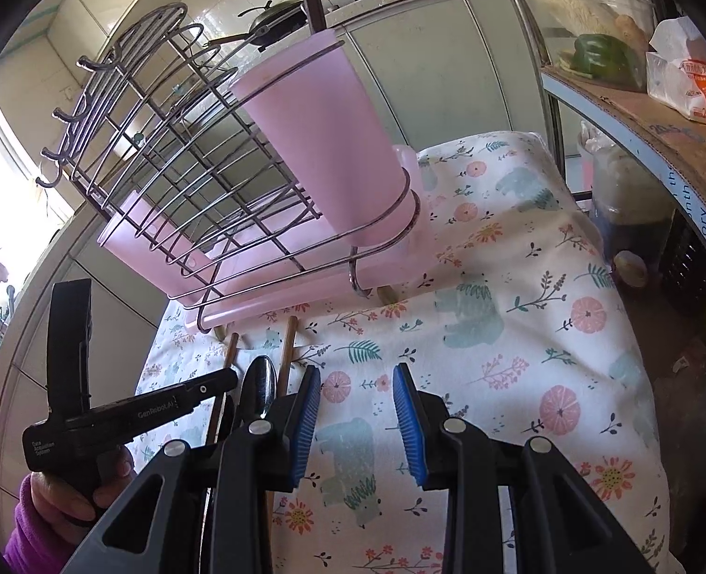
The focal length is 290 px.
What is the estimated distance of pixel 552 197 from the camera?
164 millimetres

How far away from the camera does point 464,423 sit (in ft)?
0.25

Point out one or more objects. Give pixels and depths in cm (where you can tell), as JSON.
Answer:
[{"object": "cup", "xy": [312, 136], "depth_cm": 12.2}, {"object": "shelf", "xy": [641, 136]}, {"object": "green pepper", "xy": [603, 59]}, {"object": "spoon", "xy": [261, 384], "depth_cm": 17.4}, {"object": "jar", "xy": [627, 201]}, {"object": "tissue packet", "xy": [688, 84]}]

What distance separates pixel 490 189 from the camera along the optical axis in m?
0.21

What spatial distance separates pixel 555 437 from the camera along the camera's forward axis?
0.301 feet

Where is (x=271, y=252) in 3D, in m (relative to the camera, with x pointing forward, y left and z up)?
(0.227, 0.066, 0.028)

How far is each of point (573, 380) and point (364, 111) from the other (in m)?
0.16

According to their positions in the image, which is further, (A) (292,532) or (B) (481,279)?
(B) (481,279)

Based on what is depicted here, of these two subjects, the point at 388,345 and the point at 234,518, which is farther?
the point at 388,345

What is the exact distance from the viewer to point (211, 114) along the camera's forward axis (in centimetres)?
88.6

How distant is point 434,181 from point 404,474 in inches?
9.32

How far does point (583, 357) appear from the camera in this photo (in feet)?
0.34

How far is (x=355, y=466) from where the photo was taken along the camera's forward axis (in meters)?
0.14

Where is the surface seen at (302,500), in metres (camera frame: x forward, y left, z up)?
(0.134, 0.030, -0.124)

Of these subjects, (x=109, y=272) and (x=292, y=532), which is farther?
(x=109, y=272)

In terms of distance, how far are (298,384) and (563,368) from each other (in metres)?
0.17

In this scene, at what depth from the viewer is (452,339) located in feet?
0.52

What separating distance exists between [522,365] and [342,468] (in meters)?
0.11
